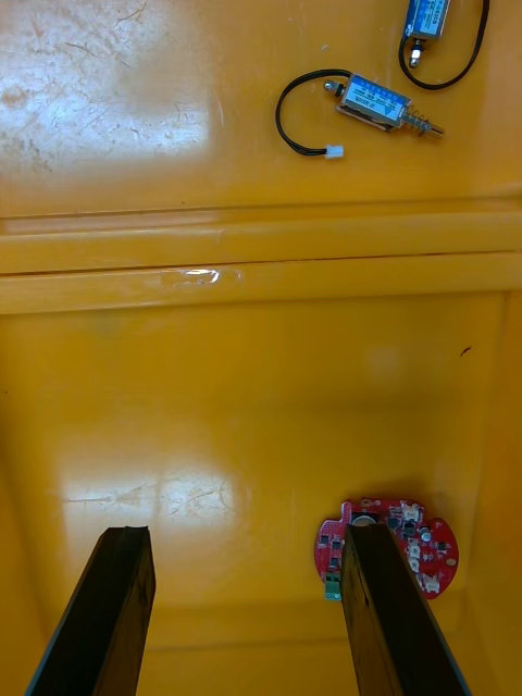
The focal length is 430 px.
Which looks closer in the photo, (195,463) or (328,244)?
(328,244)

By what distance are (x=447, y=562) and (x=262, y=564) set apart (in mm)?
120

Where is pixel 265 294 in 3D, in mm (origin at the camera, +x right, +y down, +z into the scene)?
(6, -17, 168)

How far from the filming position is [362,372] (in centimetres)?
24.8

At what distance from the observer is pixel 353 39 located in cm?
19.8

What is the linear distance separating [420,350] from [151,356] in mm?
153

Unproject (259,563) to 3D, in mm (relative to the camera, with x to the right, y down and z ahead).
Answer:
(6, 154, 289)

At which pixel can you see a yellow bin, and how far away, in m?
(218, 413), 0.254 m

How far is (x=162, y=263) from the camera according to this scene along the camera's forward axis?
164 millimetres

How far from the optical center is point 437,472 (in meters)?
0.268

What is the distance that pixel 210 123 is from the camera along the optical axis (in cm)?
20.8

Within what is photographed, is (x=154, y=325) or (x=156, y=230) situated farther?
(x=154, y=325)

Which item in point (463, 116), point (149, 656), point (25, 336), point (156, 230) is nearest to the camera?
point (156, 230)

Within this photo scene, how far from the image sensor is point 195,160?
0.213 meters

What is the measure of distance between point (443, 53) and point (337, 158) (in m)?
0.067

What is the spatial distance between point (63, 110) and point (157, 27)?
0.193 ft

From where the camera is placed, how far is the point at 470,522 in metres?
0.279

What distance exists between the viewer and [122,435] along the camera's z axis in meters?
0.258
